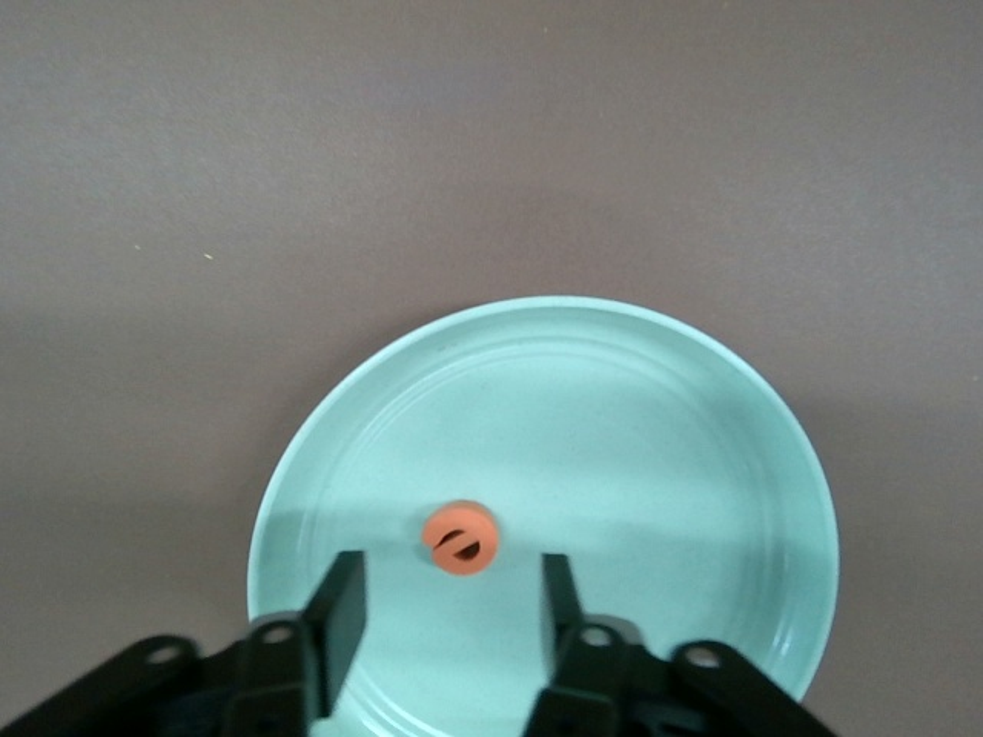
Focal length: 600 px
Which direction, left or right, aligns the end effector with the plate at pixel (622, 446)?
right
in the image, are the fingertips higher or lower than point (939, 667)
higher
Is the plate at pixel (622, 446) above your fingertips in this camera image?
yes
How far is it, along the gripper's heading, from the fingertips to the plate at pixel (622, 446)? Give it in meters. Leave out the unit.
0.051
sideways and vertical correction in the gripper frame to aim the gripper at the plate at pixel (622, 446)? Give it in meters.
right: 0.057; up: 0.027
